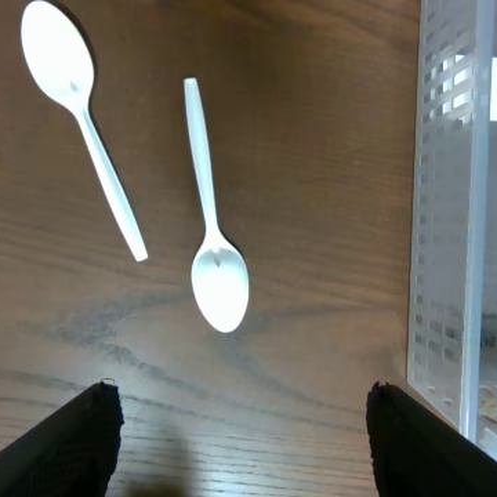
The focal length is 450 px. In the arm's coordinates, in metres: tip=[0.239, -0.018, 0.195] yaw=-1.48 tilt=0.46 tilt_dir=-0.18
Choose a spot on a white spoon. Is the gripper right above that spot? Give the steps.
White spoon: pixel (218, 274)
Where the gripper would land: (196, 295)
Gap right in the image ≈ 0.014 m
Gap up in the image ≈ 0.015 m
Image right, in the arm's axes = (cos(yaw), sin(yaw)) = (cos(-1.48), sin(-1.48)) = (0.091, -0.996)
Image up, in the arm's axes = (-sin(yaw), cos(yaw)) = (0.996, 0.091)
Move = gap right × image right + gap up × image up = 0.014 × (0.091, -0.996) + 0.015 × (0.996, 0.091) = (0.016, -0.013) m
Goal = tip + move = (0.239, -0.018) + (0.016, -0.013) = (0.255, -0.031) m
Length of the move = √(0.016² + (-0.013)²) = 0.021 m
Lined up (within 0.02 m)? 0.021 ≥ 0.02, so no
